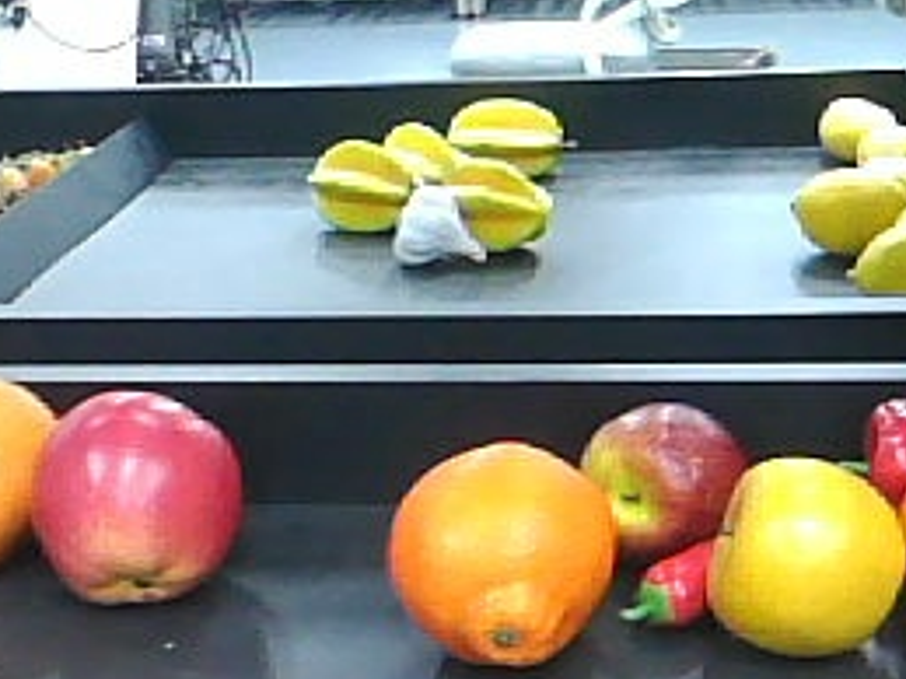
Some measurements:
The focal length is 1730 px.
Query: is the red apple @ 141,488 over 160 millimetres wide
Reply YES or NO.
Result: NO
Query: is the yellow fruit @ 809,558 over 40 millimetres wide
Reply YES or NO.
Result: YES
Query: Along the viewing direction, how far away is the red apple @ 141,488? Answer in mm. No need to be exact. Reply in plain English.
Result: Maybe 766 millimetres.
